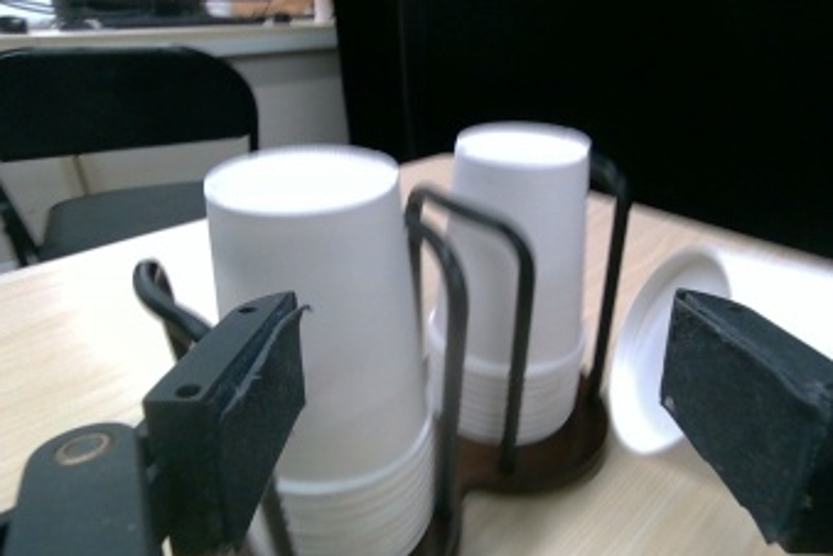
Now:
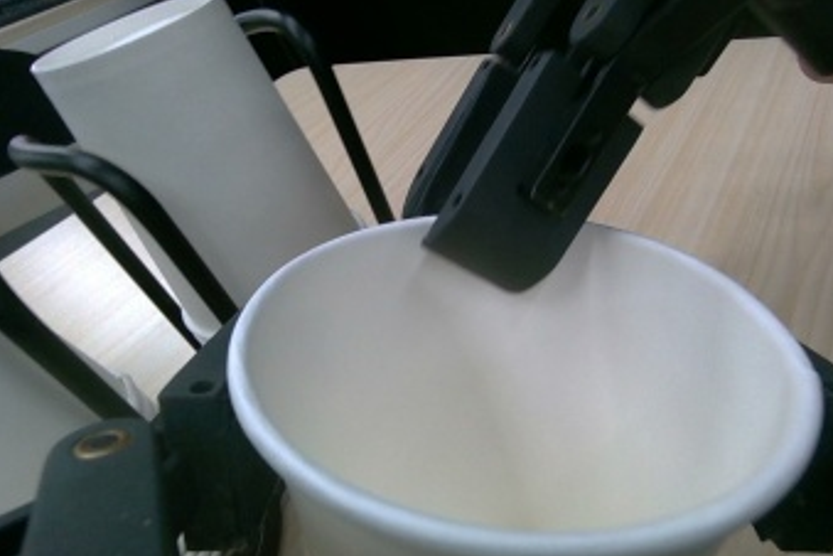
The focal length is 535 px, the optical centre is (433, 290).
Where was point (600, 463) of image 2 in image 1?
hidden
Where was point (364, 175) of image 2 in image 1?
[612, 284]
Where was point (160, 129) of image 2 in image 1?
[533, 213]
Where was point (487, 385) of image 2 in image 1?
hidden
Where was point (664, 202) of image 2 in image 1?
hidden
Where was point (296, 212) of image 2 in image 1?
[569, 294]
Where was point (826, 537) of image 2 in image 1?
on the gripper
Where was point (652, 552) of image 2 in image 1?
out of view
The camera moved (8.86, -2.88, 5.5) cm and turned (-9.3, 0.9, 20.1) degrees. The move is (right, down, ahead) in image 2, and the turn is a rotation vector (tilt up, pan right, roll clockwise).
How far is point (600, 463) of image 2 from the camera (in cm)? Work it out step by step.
Match in image 1: hidden, so can't triangulate
Depth by eye ≈ 9.4 cm
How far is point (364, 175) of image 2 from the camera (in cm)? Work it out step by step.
Match in image 1: (612, 284)
Lens distortion: small
Corrected for the turn = (612, 284) rotated by (9.3, -0.9, -20.1) degrees = (579, 137)
Parallax in x = 579 - 364 = 215 px
Pixels from centre = 579 - 433 = 146 px
Depth = (focal length · move right - pixels from centre · move ahead) / parallax = (535 · 8.86 - 146 · 5.5) / 215 = (4740.1 - 803) / 215 = 3937.1 / 215 = 18.3 cm
